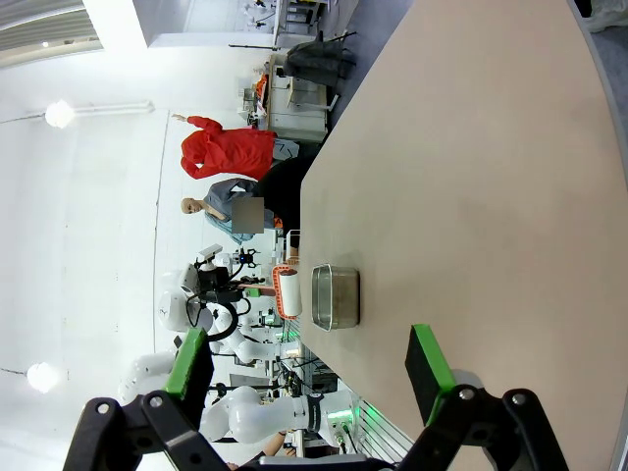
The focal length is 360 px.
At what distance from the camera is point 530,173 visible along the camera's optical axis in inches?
9.70

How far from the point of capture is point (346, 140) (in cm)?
74.4

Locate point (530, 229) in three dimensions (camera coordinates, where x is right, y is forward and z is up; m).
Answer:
(0.172, 0.248, 0.011)

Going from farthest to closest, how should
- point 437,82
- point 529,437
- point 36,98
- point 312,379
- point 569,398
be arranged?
point 36,98 → point 312,379 → point 437,82 → point 569,398 → point 529,437

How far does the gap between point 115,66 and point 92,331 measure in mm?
3496

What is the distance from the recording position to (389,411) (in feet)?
1.59

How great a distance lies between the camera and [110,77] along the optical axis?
3.64m

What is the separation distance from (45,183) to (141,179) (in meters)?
1.53

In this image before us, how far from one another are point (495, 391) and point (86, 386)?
5.42m

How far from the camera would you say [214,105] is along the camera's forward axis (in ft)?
14.96

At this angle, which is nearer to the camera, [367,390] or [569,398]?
[569,398]

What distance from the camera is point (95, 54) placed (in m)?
3.22

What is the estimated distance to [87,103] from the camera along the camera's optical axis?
399.9 centimetres

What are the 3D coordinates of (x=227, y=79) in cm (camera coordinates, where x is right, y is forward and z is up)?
(-111.6, 408.7, 205.4)

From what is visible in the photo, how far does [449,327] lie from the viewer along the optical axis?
1.166 feet

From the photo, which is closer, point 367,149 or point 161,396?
point 161,396

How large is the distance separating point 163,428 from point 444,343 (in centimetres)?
33.5

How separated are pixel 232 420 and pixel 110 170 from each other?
450.5 cm

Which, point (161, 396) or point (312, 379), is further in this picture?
point (312, 379)

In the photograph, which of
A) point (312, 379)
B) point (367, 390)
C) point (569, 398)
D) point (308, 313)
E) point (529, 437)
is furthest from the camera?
point (312, 379)

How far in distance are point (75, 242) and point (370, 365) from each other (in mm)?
4925

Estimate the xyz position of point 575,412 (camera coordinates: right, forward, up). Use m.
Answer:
(0.183, 0.180, -0.120)

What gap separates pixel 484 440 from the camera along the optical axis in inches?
3.85
